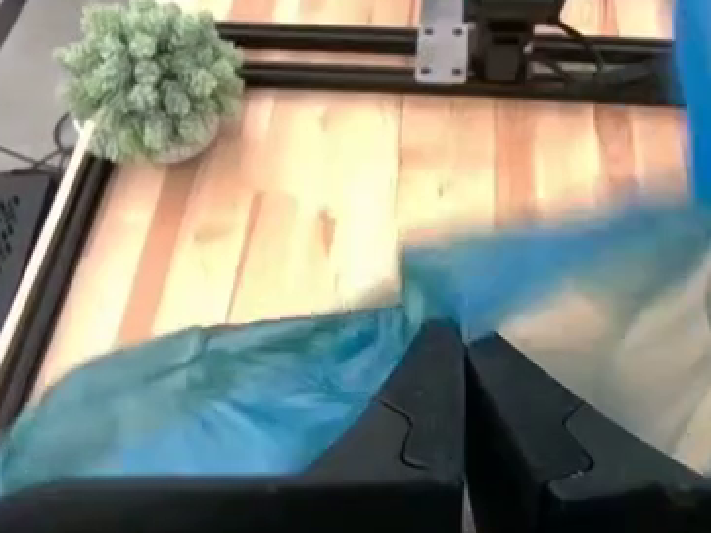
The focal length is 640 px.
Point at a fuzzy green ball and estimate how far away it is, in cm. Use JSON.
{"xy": [151, 75], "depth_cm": 49.4}
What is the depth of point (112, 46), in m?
0.495
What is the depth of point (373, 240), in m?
0.561
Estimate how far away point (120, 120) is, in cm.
51.0
